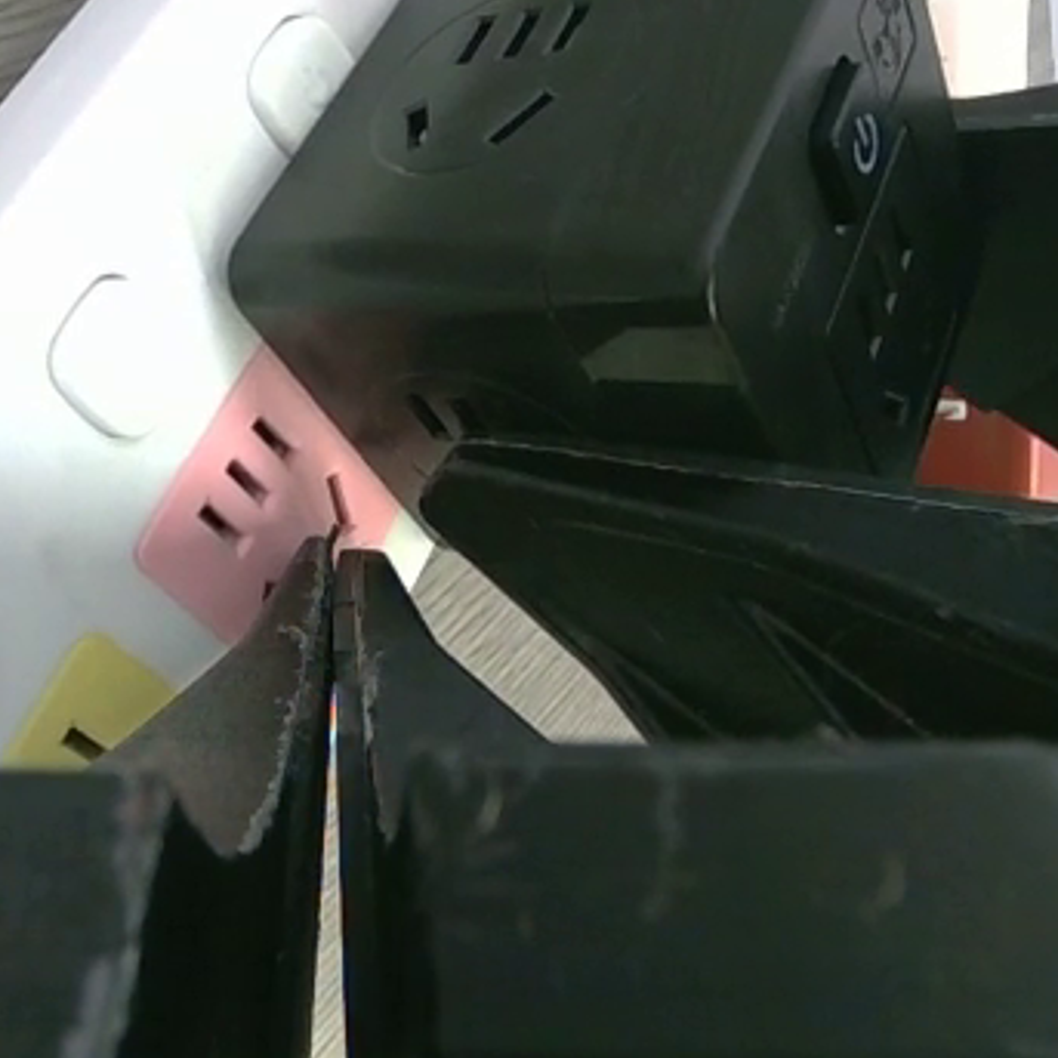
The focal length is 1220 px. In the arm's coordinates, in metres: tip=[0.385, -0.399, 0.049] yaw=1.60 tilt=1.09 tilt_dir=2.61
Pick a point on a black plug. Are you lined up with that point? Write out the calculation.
Black plug: at (609, 168)
Going straight down, the gripper lands at: (336, 565)
Offset right in the picture ≈ -0.008 m (as if seen from straight overhead; perspective puts the point's pixel right of the landing spot)
Offset up in the picture ≈ 0.042 m
Picture right, in the arm's axes = (cos(yaw), sin(yaw)) = (cos(1.60), sin(1.60)) = (-0.029, 1.000)
Picture up, in the arm's axes = (-sin(yaw), cos(yaw)) = (-1.000, -0.029)
Move = offset right · picture right + offset up · picture up = -0.008 · (-0.029, 1.000) + 0.042 · (-1.000, -0.029) = (-0.042, -0.009) m
New position = tip + move = (0.385, -0.399) + (-0.042, -0.009) = (0.343, -0.408) m
Length of the move = √((-0.042)² + (-0.009)²) = 0.043 m
Lined up (within 0.02 m)? 0.043 ≥ 0.02, so no
